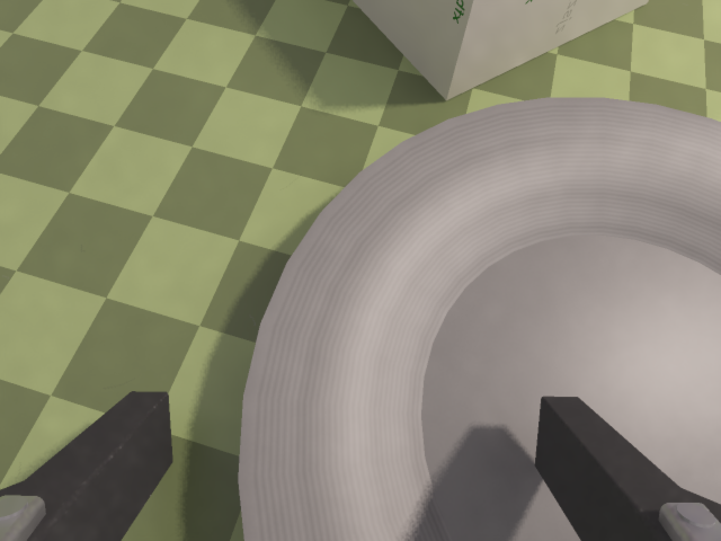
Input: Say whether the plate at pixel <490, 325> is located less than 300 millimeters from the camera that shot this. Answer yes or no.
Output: yes
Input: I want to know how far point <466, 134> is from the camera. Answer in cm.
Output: around 14.9 centimeters
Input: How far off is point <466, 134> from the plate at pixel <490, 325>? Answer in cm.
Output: around 6.0 centimeters
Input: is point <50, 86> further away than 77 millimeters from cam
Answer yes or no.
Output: yes
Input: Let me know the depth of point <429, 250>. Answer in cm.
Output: around 13.9 centimeters
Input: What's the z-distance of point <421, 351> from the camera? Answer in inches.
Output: around 5.2 inches
